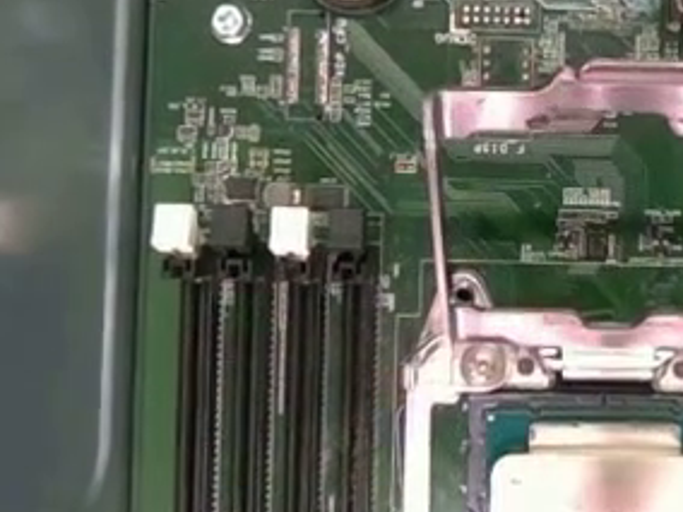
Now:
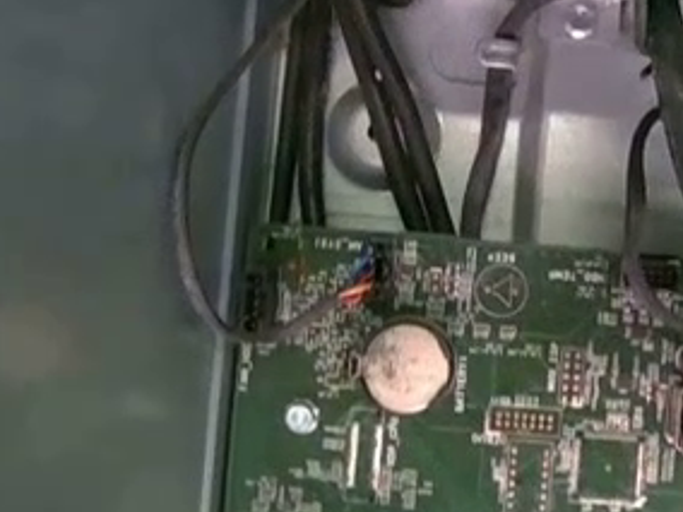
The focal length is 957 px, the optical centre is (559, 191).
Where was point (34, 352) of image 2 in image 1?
out of view
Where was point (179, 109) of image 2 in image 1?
out of view
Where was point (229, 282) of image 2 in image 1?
out of view
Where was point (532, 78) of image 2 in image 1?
out of view
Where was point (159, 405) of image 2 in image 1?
out of view
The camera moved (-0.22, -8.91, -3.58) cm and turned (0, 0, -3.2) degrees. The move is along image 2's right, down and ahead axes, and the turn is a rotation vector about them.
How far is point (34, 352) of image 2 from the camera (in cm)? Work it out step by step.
Match in image 1: out of view, so can't triangulate
Depth by eye ≈ 12.7 cm
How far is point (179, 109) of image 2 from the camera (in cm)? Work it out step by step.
Match in image 1: out of view, so can't triangulate
Depth by eye ≈ 18.0 cm
